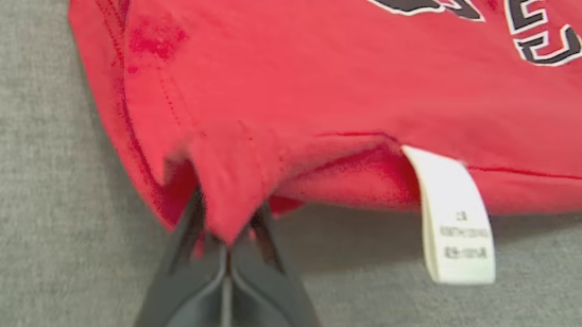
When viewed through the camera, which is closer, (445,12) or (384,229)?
(384,229)

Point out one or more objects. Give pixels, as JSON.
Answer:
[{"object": "white care label", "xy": [455, 219]}]

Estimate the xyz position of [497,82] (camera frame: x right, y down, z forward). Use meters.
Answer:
(0.088, -0.036, 0.238)

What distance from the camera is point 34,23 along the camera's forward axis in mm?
166

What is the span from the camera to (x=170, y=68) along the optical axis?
166mm

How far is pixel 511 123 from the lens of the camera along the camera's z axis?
199 mm

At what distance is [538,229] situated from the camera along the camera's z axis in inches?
8.30

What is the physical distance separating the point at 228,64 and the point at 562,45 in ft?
0.670

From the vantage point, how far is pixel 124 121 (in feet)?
0.479

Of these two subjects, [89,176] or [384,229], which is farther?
[384,229]

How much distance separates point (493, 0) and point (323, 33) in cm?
13.2

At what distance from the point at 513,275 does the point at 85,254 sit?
0.144 meters

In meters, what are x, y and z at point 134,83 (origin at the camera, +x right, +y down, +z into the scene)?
(-0.048, -0.025, 0.153)

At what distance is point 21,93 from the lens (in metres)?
0.147

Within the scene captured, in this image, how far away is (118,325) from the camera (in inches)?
4.79

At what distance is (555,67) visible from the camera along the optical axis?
11.02 inches

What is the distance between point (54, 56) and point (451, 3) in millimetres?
207

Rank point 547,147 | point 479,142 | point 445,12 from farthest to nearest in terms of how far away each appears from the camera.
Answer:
point 445,12 → point 547,147 → point 479,142
